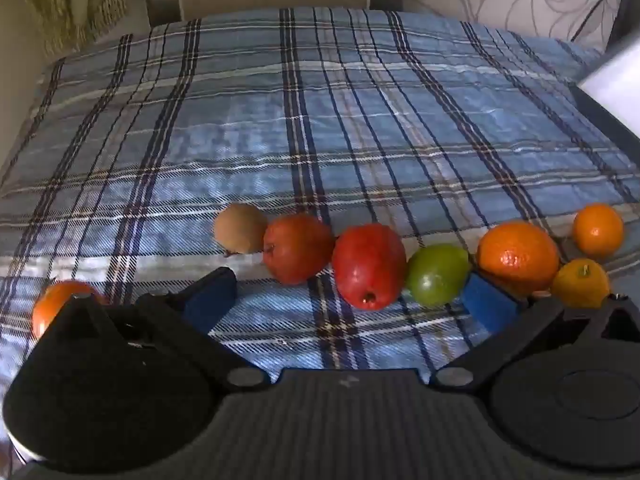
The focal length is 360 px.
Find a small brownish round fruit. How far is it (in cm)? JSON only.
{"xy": [239, 226], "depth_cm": 15.4}
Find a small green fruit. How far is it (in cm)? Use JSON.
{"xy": [439, 268], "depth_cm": 13.4}
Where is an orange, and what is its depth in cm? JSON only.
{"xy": [597, 228], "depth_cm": 15.3}
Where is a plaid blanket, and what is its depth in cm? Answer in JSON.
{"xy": [439, 130], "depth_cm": 24.8}
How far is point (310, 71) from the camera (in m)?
0.32
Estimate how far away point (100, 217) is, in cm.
17.6
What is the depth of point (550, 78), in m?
0.35
